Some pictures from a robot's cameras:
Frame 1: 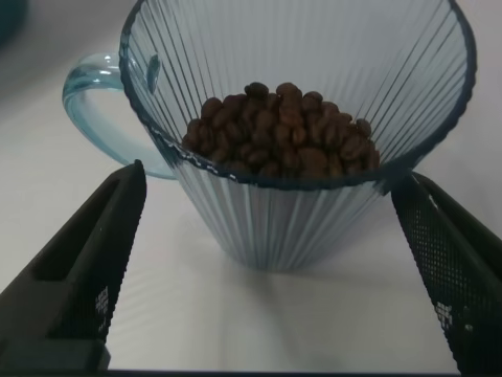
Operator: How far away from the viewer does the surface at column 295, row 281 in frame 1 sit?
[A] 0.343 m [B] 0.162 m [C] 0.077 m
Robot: B
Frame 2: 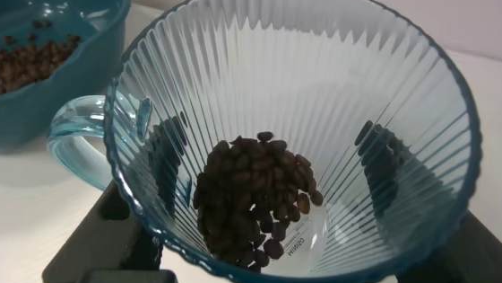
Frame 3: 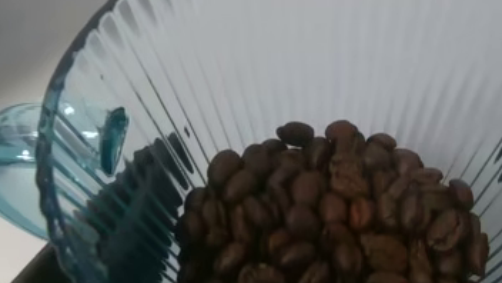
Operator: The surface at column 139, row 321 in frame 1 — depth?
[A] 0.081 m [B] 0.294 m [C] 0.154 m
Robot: C
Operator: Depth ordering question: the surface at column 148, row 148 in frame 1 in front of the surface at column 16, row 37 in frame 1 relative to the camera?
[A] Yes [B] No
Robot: A
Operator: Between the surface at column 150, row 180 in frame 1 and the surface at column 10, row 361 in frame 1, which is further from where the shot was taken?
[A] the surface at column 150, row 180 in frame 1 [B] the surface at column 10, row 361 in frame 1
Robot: A
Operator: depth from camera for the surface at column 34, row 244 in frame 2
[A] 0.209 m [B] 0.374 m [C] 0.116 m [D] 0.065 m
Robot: A
